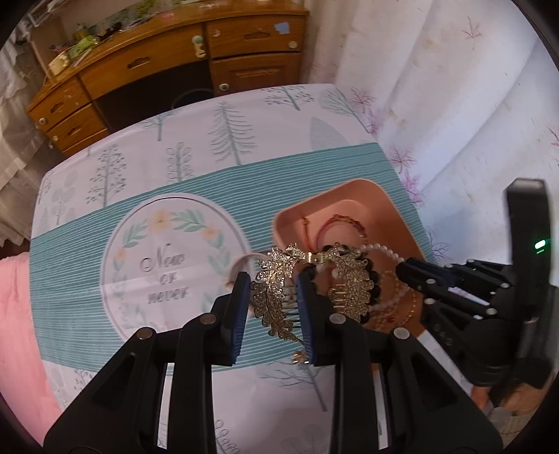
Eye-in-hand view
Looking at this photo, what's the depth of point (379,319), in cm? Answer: Approximately 19.7cm.
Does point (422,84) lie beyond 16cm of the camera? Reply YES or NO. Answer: YES
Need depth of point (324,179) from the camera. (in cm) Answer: Around 26.5cm.
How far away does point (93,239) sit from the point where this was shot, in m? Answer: It's 0.221m away.
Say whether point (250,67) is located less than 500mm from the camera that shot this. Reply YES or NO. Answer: NO
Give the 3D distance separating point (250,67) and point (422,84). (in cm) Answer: Approximately 61.8cm.
